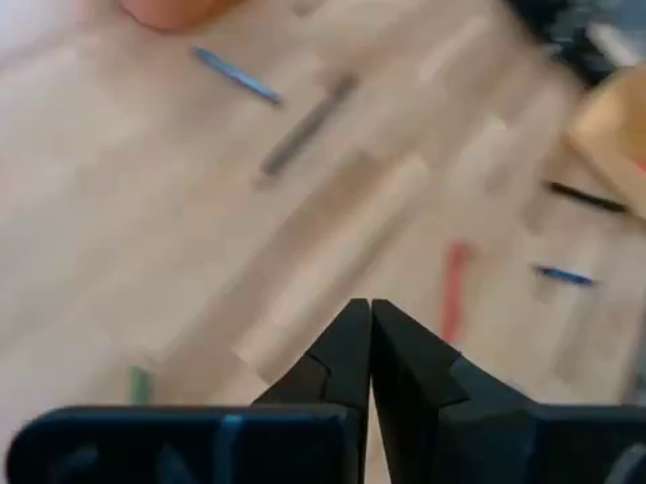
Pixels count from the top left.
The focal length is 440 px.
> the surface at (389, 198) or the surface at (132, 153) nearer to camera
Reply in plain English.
The surface at (132, 153) is nearer.
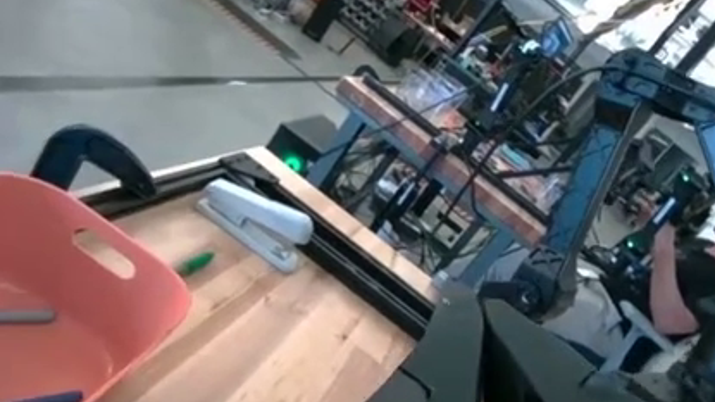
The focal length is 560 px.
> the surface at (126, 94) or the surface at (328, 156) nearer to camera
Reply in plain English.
The surface at (328, 156) is nearer.
